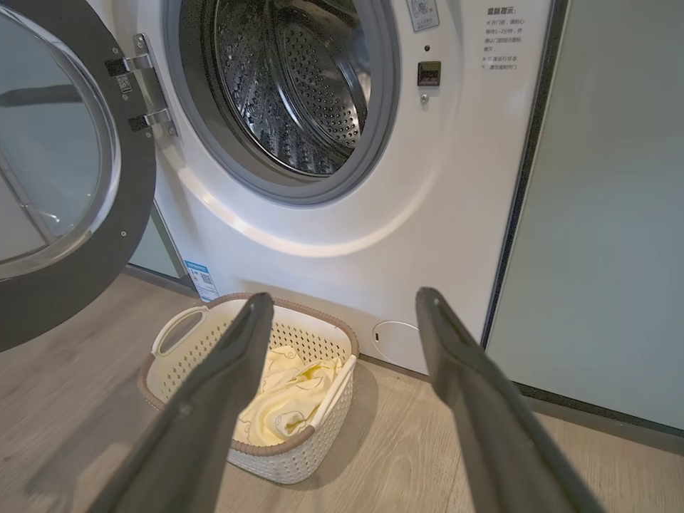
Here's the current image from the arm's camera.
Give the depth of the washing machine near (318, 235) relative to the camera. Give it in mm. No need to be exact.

~531 mm

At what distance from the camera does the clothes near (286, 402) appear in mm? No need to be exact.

~438 mm

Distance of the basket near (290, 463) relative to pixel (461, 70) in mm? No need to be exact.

~453 mm

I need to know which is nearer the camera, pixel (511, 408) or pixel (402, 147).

pixel (511, 408)

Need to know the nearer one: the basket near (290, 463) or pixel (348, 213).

the basket near (290, 463)

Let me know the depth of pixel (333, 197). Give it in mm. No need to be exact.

~478 mm

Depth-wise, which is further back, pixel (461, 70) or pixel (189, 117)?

pixel (189, 117)

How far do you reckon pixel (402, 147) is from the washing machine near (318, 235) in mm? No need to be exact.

~194 mm

